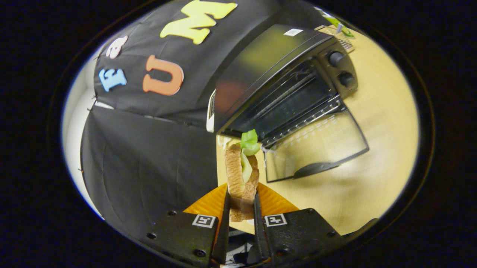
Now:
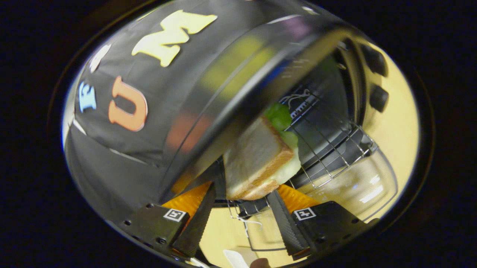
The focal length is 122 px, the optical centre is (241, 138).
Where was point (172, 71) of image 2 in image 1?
[204, 47]
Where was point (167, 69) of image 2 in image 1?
[199, 45]
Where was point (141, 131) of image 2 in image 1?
[176, 94]
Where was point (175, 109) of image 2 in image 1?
[210, 75]
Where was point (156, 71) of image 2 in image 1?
[189, 48]
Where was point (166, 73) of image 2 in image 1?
[199, 48]
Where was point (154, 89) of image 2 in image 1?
[189, 61]
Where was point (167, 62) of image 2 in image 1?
[199, 41]
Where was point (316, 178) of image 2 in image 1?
[309, 122]
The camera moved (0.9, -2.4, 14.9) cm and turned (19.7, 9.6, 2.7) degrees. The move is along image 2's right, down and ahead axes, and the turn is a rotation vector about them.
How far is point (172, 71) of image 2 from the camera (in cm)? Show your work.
Match in image 1: (204, 47)
Lens distortion: too large to triangulate
Depth ≈ 36.5 cm
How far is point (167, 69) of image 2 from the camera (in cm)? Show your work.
Match in image 1: (199, 45)
Lens distortion: too large to triangulate
Depth ≈ 35.2 cm
